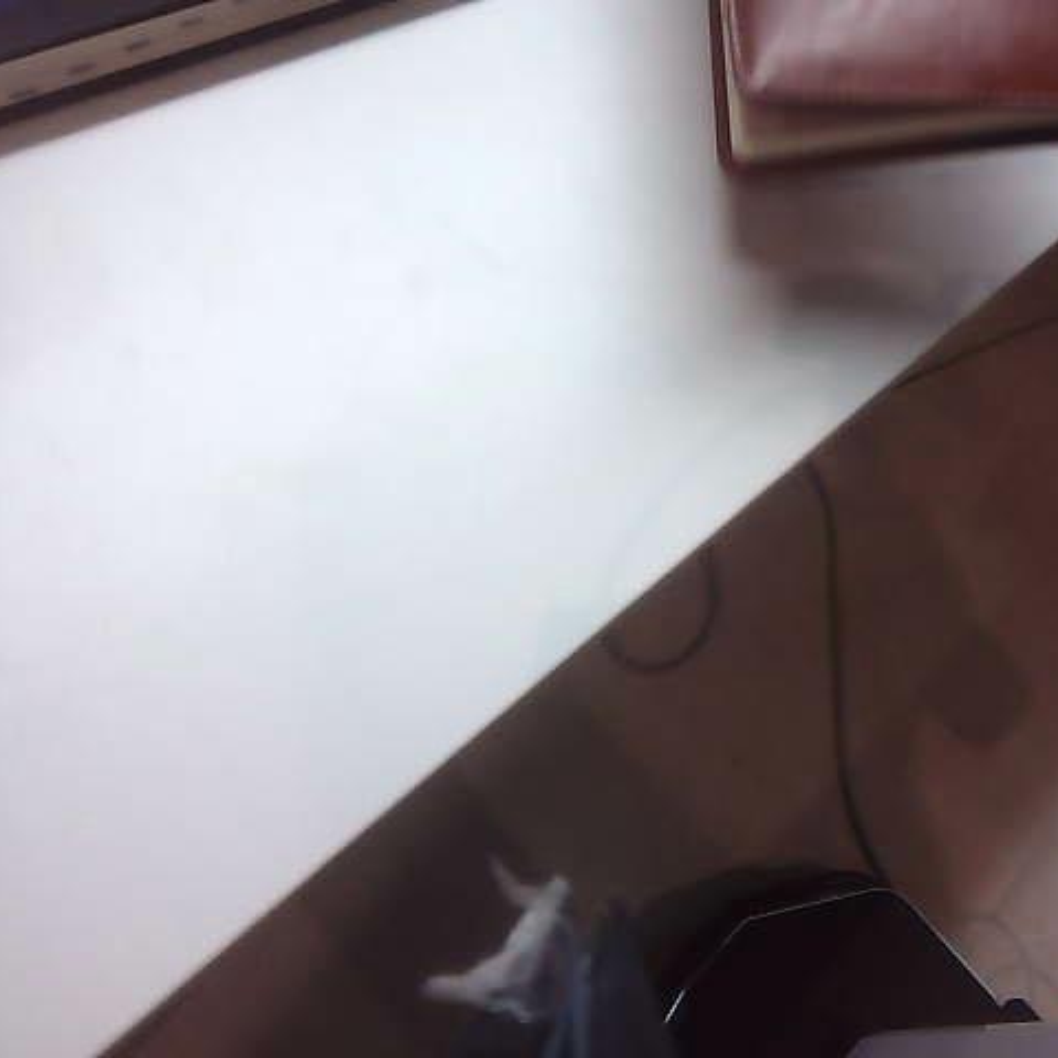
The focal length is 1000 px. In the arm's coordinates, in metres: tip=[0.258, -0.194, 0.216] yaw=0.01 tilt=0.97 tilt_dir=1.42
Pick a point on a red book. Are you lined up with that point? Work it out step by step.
Red book: at (929, 58)
Going straight down, the gripper lands at: (475, 984)
Offset right in the picture ≈ 0.108 m
Offset up in the picture ≈ 0.266 m
Picture right, in the arm's axes = (cos(yaw), sin(yaw)) = (cos(0.01), sin(0.01)) = (1.000, 0.010)
Picture up, in the arm's axes = (-sin(yaw), cos(yaw)) = (-0.010, 1.000)
Move = offset right · picture right + offset up · picture up = 0.108 · (1.000, 0.010) + 0.266 · (-0.010, 1.000) = (0.105, 0.267) m
Target = tip + move = (0.258, -0.194) + (0.105, 0.267) = (0.363, 0.073) m
Length of the move = √(0.105² + 0.267²) = 0.287 m
Lined up (within 0.02 m)? 0.287 ≥ 0.02, so no
